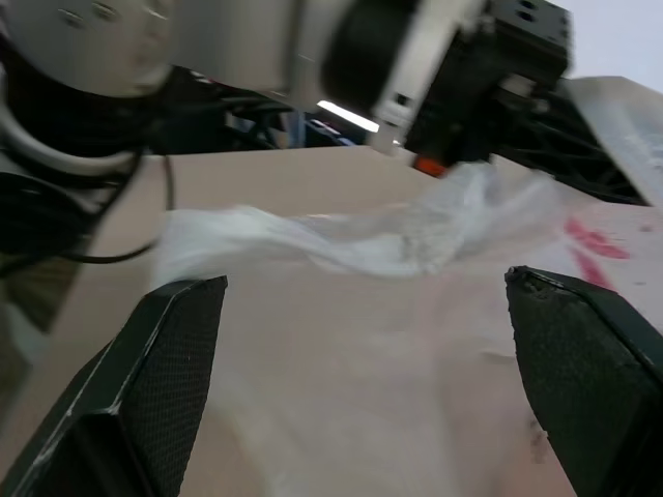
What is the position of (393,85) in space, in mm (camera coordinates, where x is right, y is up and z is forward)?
(23, 55, 138)

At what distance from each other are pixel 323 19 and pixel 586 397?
128 millimetres

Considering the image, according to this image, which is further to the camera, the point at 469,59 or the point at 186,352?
the point at 469,59

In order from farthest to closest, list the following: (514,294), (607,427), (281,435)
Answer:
(281,435), (514,294), (607,427)

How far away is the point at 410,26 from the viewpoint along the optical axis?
5.08 inches

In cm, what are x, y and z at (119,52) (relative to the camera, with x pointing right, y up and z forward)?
(-7.6, 7.2, 14.8)

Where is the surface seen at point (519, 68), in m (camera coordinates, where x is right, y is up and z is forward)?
(0.061, 0.056, 0.127)

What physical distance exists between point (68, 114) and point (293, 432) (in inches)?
7.72

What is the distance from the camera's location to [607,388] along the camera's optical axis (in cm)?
6.4

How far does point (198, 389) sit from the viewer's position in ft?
0.26

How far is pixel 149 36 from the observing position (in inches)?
5.64

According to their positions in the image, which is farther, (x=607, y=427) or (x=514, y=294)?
(x=514, y=294)

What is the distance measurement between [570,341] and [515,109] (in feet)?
0.31

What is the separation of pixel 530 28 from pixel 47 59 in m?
0.17

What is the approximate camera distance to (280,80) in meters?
0.15

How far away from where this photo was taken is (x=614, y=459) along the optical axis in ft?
0.20

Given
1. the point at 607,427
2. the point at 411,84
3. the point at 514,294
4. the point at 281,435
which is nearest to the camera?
the point at 607,427

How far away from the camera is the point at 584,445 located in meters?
0.07

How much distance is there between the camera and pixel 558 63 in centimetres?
12.8

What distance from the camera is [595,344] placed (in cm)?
6.7

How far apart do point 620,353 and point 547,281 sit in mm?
22

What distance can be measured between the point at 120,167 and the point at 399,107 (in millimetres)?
159

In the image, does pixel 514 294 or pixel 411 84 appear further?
pixel 411 84
